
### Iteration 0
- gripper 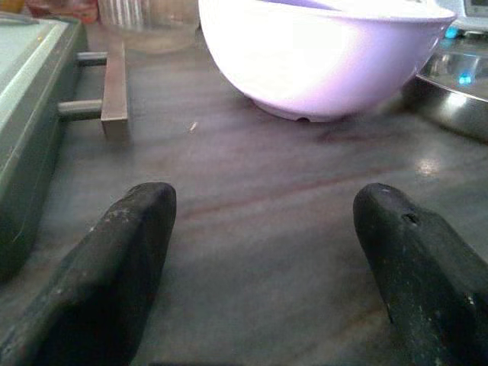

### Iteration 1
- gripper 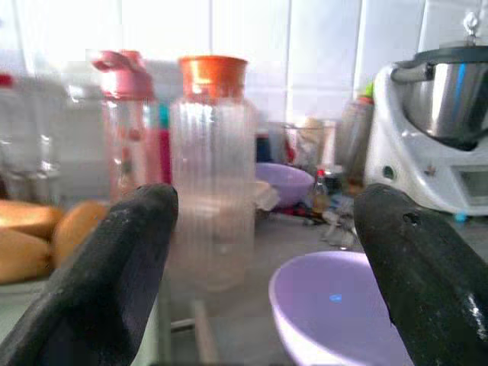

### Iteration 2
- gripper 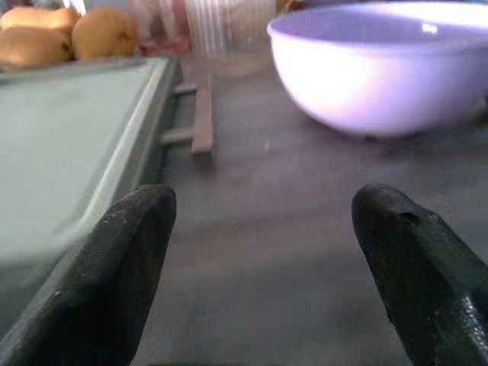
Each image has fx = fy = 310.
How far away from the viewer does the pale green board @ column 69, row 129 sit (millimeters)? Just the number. 178
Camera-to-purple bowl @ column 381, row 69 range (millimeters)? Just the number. 135
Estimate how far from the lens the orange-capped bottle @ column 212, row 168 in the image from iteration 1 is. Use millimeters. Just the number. 301
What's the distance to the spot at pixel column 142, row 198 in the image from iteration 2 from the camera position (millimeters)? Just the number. 83
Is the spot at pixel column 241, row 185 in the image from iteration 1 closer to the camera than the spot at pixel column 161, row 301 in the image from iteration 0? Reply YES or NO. NO
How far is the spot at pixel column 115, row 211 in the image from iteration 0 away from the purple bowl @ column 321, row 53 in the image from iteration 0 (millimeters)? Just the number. 106
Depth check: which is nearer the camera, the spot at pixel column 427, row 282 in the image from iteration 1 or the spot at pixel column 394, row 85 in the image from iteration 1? spot at pixel column 427, row 282 in the image from iteration 1
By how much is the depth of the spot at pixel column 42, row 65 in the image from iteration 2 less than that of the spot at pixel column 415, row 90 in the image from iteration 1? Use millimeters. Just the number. 335
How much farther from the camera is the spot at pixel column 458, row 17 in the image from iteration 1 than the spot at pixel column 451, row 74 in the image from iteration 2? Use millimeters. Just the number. 702
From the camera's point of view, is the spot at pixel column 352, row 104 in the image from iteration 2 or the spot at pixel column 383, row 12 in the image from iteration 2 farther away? spot at pixel column 383, row 12 in the image from iteration 2
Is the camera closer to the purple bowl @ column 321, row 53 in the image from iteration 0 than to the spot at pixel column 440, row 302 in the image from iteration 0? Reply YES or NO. NO
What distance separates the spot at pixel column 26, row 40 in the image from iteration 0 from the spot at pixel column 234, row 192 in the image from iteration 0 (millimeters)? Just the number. 175
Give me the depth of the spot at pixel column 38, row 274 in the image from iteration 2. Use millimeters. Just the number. 95
